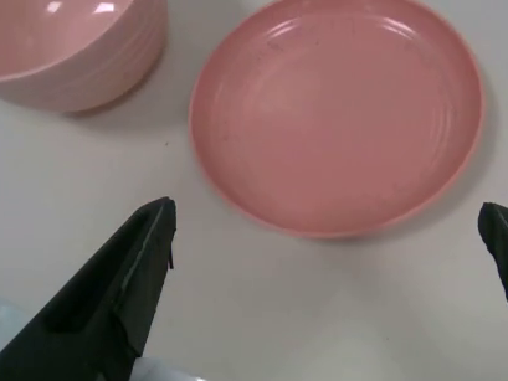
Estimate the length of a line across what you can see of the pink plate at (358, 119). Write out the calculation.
Actual size ~ 18.2 cm
Edges: (190, 119), (481, 119)
Size in pixels = 481 - 190 = 291 px
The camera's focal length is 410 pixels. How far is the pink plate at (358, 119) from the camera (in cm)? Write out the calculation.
Distance from the camera = focal length * actual size / size in pixels = 410 * 18.2 / 291 = 25.6 cm
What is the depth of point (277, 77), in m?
0.296
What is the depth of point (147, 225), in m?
0.109
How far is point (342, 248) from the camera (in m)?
0.246
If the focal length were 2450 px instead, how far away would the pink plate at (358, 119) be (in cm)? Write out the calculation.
Distance from the camera = focal length * actual size / size in pixels = 2450 * 18.2 / 291 = 153.2 cm
